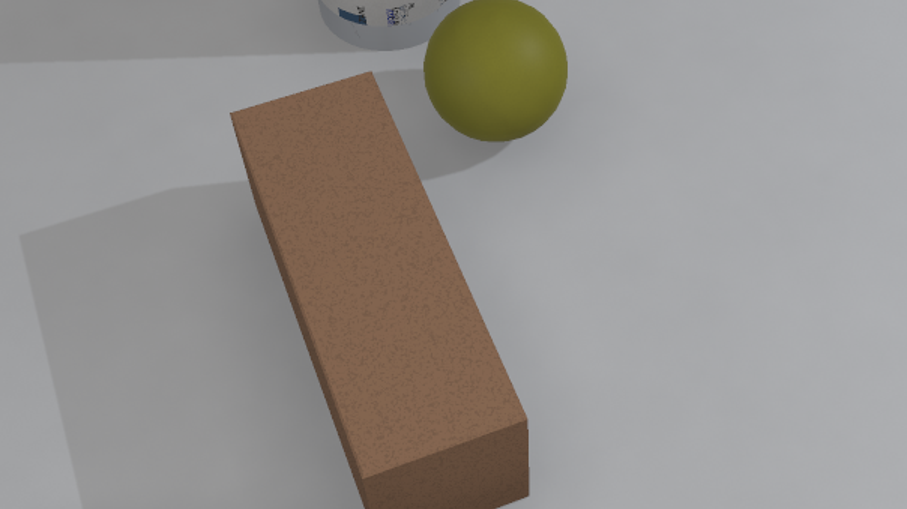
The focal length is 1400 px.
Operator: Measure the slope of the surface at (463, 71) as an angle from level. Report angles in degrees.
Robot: 49 deg.
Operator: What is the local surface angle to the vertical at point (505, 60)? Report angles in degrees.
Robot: 54 deg.
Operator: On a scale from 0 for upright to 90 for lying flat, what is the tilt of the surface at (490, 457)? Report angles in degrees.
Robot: 0 deg.
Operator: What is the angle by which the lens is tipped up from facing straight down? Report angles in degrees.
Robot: 35 deg.
